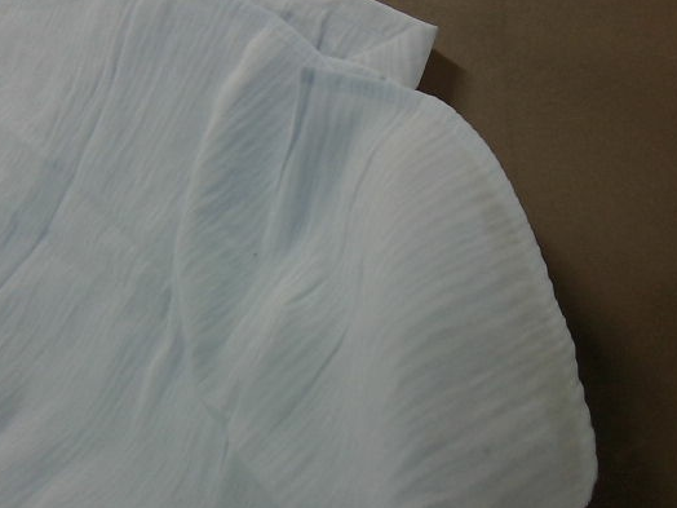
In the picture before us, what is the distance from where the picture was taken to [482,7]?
279 mm

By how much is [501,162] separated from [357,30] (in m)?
0.10

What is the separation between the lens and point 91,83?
34.1 centimetres

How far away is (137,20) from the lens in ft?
1.10

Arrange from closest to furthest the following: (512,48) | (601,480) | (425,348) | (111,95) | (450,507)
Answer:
(450,507)
(425,348)
(601,480)
(512,48)
(111,95)

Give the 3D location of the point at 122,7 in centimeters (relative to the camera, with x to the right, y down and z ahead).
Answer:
(-12.6, -14.4, 34.2)

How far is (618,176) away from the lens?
250mm

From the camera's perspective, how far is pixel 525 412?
175 mm

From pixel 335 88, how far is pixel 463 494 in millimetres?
186

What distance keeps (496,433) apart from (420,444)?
0.95 inches

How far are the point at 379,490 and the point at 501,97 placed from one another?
18.7 cm

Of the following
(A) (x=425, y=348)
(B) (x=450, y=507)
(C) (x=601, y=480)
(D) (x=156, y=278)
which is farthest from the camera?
(D) (x=156, y=278)

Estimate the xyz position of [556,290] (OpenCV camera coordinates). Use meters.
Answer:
(0.091, 0.015, 0.254)

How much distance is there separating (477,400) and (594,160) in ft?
0.45

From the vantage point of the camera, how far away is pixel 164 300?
29.6 cm

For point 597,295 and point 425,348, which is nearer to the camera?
point 425,348

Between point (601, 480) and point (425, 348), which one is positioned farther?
point (601, 480)

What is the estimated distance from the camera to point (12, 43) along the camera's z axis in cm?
38.2

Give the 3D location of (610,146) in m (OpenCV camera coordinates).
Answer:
(0.114, -0.045, 0.252)

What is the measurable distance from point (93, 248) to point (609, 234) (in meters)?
0.25

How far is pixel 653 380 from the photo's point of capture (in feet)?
0.78

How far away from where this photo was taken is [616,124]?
0.826 ft

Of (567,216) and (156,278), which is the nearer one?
(567,216)
